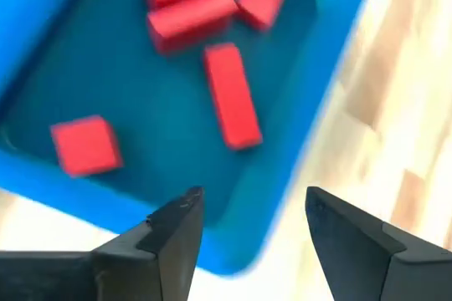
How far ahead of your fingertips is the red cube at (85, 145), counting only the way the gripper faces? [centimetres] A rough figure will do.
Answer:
6 centimetres.
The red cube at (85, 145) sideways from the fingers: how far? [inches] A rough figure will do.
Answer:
4 inches left.
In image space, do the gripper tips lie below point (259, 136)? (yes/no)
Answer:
Yes.
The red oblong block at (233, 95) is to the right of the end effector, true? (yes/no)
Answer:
No.
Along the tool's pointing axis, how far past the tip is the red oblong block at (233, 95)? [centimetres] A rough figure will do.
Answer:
11 centimetres.
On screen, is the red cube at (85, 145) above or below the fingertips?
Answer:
Above.
